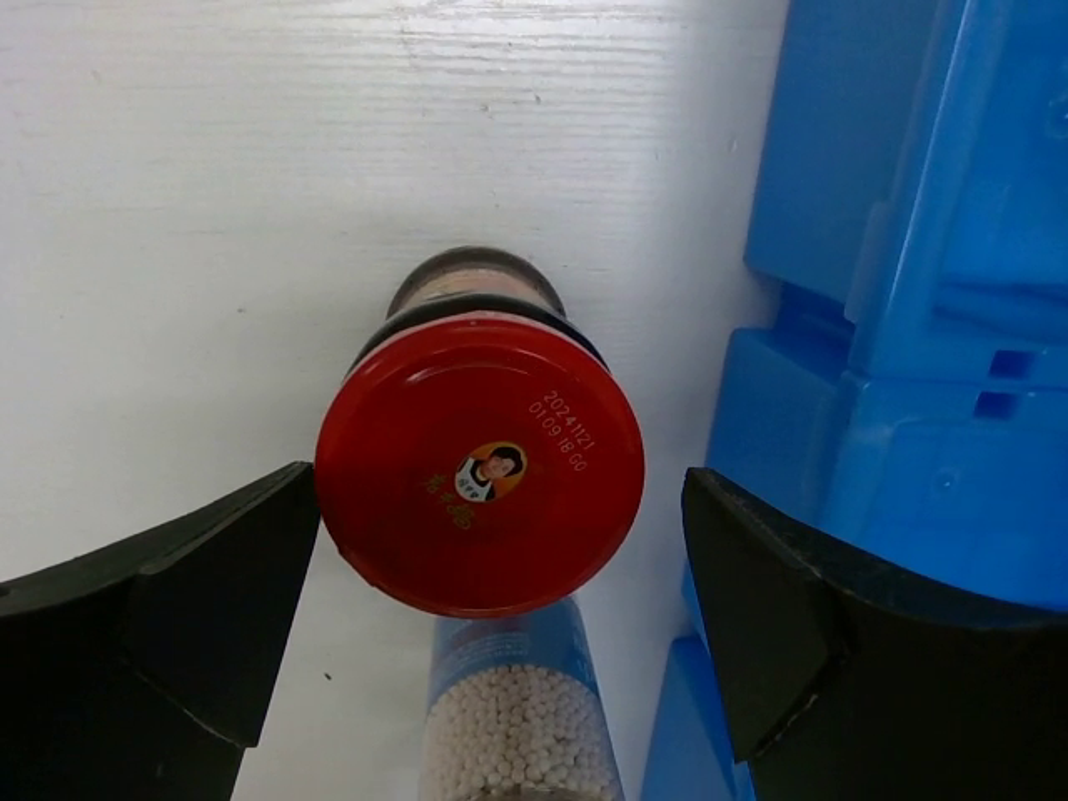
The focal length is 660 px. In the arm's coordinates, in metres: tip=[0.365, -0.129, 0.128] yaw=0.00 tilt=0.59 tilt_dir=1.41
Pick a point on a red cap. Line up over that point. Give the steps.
Red cap: pixel (479, 463)
Spot straight below the gripper: (497, 480)
Offset right in the picture ≈ -0.004 m
Offset up in the picture ≈ 0.013 m
Picture right, in the arm's axes = (cos(yaw), sin(yaw)) = (cos(0.00), sin(0.00)) = (1.000, 0.000)
Picture up, in the arm's axes = (-sin(yaw), cos(yaw)) = (0.000, 1.000)
Move = offset right × picture right + offset up × picture up = -0.004 × (1.000, 0.000) + 0.013 × (0.000, 1.000) = (-0.004, 0.013) m
New position = tip + move = (0.365, -0.129) + (-0.004, 0.013) = (0.361, -0.116) m
Distance to move = √((-0.004)² + 0.013²) = 0.014 m
Lined up before the move (within 0.02 m)? 0.014 < 0.02, so yes
